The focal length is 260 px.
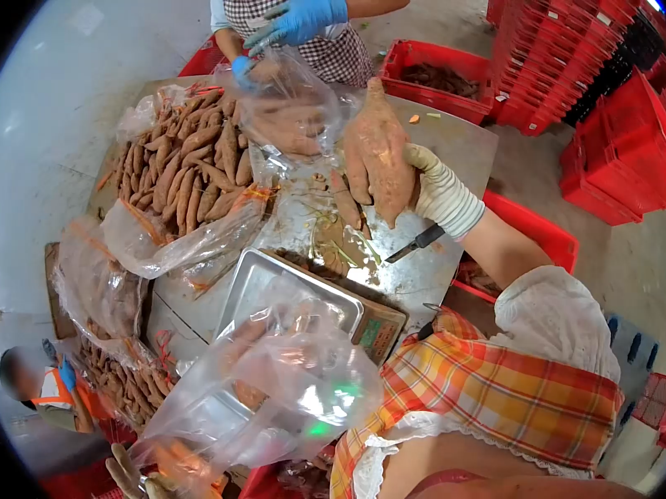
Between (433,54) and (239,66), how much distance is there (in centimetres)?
126.0

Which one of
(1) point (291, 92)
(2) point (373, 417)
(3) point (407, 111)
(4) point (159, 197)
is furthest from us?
(4) point (159, 197)

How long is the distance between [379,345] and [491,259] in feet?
0.84

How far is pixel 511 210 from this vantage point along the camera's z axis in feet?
2.62

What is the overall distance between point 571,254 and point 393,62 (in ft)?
4.40

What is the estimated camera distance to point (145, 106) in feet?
2.14

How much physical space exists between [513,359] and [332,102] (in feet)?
1.95

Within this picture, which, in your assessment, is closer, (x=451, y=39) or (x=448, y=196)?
(x=448, y=196)

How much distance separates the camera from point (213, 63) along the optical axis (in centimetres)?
125.5

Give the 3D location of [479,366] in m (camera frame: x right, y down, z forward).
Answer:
(0.130, 0.106, 0.184)

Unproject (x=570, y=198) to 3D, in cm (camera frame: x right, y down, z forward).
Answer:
(127.1, -27.9, 90.8)

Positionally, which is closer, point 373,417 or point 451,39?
point 373,417

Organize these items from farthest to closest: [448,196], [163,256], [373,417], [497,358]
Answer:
1. [163,256]
2. [448,196]
3. [373,417]
4. [497,358]

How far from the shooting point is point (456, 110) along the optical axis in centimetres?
109.9

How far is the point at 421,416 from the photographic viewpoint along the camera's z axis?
200mm

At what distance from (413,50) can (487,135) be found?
111.8 cm

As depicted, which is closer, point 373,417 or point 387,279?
point 373,417

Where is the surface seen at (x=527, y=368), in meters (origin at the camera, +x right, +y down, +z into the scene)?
(0.142, 0.089, 0.132)

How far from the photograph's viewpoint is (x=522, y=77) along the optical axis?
0.73m

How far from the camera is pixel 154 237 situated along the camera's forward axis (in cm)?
55.1

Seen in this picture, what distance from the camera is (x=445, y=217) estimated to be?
299mm

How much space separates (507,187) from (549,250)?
1.423 ft

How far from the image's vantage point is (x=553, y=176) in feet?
3.10
